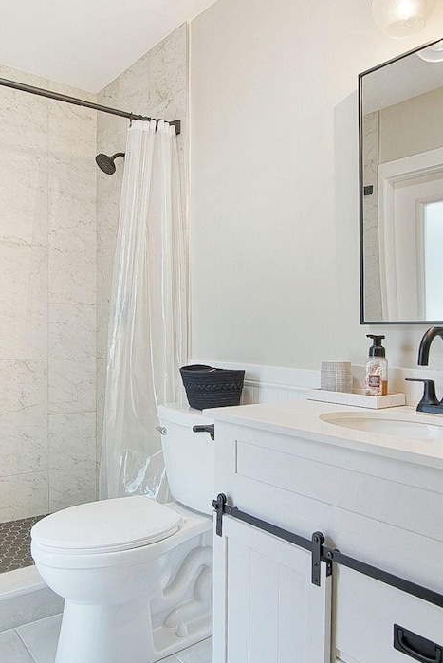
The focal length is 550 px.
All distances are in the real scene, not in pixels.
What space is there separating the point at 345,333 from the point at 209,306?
2.38ft

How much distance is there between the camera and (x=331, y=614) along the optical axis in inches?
42.5

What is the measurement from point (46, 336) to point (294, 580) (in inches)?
82.4

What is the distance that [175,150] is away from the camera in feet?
7.90

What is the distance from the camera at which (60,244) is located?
294 centimetres

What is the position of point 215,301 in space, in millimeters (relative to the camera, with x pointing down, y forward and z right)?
(-125, 2252, -24)

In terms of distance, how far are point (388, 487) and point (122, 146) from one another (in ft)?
7.86

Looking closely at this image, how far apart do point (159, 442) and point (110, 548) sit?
769mm

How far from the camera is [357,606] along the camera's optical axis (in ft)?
3.39

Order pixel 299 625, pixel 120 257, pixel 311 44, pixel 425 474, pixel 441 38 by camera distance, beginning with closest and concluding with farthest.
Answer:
pixel 425 474
pixel 299 625
pixel 441 38
pixel 311 44
pixel 120 257

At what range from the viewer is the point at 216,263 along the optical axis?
2242 millimetres

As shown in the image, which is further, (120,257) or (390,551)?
(120,257)

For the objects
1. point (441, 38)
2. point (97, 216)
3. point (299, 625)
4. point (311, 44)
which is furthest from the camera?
point (97, 216)

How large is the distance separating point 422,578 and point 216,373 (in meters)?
1.13

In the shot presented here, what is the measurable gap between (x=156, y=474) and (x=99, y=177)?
1688 millimetres

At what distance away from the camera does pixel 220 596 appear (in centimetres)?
137

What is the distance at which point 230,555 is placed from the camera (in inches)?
52.8

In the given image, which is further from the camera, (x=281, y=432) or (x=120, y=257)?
(x=120, y=257)

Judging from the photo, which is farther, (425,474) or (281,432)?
(281,432)

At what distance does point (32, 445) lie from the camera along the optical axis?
2.84 m

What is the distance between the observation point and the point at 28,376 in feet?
9.29

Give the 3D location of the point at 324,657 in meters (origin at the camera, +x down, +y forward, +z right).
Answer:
(0.62, 1.08, 0.19)

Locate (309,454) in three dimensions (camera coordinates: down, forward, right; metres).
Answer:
(0.25, 1.13, 0.18)
